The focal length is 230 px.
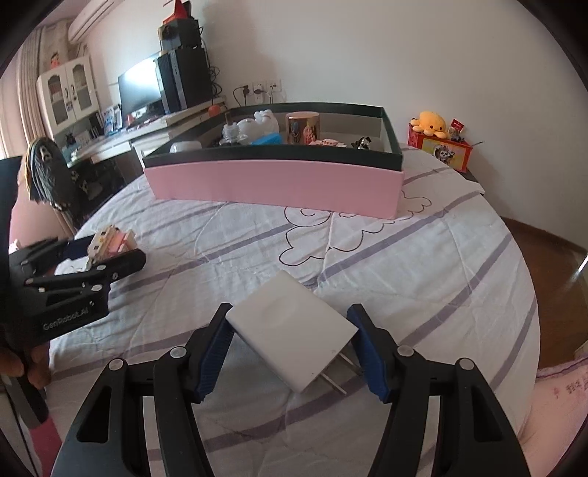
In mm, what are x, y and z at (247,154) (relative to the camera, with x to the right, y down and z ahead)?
(-36, -84, 181)

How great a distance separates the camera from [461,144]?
0.79 metres

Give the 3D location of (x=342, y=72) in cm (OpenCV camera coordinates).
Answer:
(28.2, -95.3, 89.8)

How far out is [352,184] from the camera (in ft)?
0.56

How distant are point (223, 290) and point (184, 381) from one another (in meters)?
0.09

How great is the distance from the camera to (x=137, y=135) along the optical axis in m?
0.85

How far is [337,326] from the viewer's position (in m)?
0.09

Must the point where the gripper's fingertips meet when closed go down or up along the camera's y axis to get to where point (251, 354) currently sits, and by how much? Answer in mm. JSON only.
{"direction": "down", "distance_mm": 19}

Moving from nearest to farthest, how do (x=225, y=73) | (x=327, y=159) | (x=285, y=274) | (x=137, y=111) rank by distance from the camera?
(x=285, y=274) → (x=327, y=159) → (x=225, y=73) → (x=137, y=111)

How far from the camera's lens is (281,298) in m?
0.10

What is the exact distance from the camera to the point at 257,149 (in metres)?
0.17

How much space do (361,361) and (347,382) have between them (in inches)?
0.74

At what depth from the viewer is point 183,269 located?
16.2cm

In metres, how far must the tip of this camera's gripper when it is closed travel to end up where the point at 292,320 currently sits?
0.03

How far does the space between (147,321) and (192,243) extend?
3.06 inches

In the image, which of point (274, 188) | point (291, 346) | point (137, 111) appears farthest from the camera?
point (137, 111)

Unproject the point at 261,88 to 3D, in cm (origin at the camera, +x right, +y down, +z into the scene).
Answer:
(-16.6, -95.4, 106.9)

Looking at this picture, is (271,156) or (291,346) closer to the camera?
(291,346)

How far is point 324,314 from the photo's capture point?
3.83 inches

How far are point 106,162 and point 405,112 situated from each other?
2102mm

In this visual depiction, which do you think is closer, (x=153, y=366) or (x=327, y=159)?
(x=153, y=366)

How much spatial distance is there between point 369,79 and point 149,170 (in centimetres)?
120.8

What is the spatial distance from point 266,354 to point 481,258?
0.18 metres

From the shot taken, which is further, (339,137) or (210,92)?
(210,92)

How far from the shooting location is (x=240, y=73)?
101.0 centimetres

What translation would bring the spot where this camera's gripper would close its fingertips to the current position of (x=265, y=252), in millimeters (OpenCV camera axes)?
(-19, -36, 37)

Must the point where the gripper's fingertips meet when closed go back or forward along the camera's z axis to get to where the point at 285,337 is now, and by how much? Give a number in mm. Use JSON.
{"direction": "back", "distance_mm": 38}
